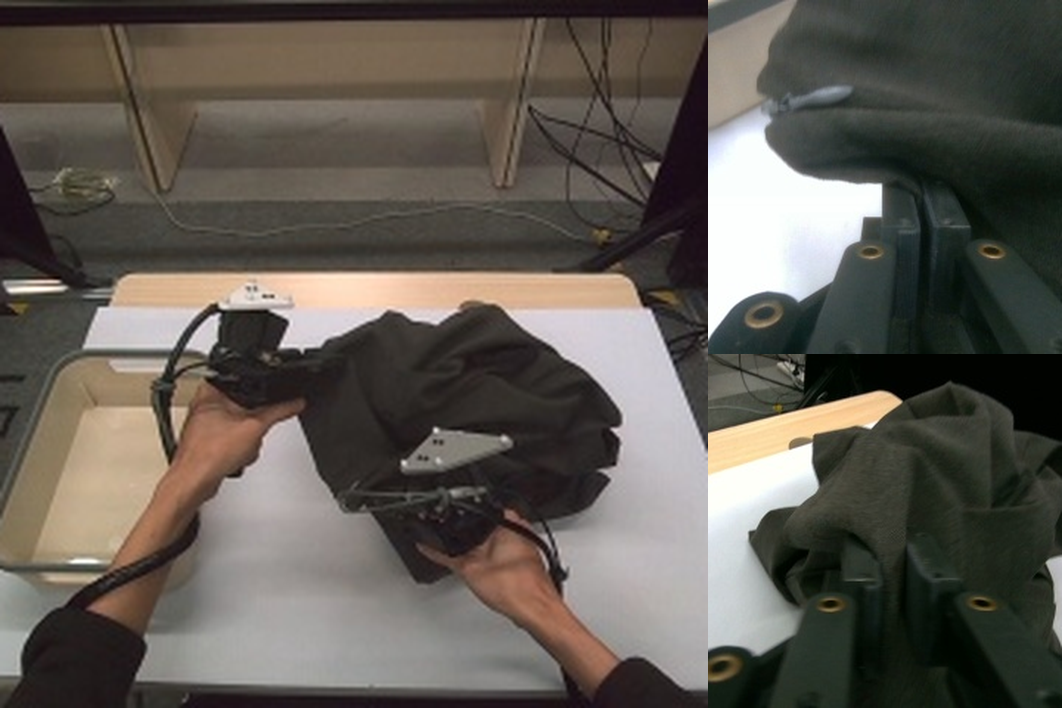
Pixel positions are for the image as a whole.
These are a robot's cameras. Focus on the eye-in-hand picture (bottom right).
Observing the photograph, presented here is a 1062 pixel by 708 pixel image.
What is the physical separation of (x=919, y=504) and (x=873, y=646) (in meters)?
0.065

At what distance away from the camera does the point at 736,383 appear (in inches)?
65.12

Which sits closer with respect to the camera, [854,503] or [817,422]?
[854,503]

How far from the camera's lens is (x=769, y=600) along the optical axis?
28.2cm

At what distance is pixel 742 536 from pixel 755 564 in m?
0.037

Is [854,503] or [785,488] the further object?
[785,488]

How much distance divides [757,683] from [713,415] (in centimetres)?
170.6

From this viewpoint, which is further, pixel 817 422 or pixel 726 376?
pixel 726 376

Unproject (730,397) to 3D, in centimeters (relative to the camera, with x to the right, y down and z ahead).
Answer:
(-78.8, -68.3, 157.1)

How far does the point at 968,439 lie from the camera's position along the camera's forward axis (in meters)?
0.146

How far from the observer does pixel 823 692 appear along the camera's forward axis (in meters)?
0.046

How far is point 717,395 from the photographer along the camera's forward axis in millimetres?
1547

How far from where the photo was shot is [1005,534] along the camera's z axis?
0.478 ft

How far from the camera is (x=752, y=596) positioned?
280 mm

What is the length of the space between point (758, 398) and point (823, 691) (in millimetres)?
1846

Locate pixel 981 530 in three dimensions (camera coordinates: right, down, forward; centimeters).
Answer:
(4.1, 0.0, 14.0)

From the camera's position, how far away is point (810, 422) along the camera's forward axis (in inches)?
19.65
